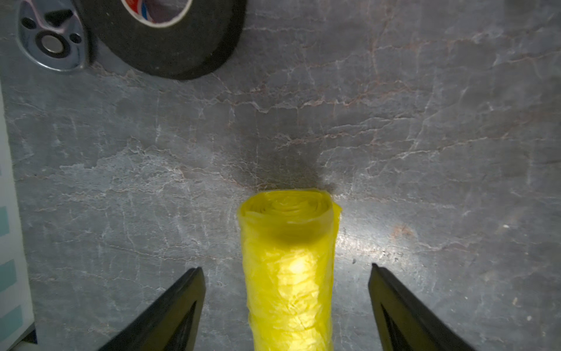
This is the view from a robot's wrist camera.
Question: If this photo were flipped left-to-right, on which side would the black tape roll at (182, 50) appear, right or left?
Answer: right

Question: Which is horizontally closer to the image's right edge, the yellow roll at (289, 221) or the black tape roll at (182, 50)?
Answer: the yellow roll

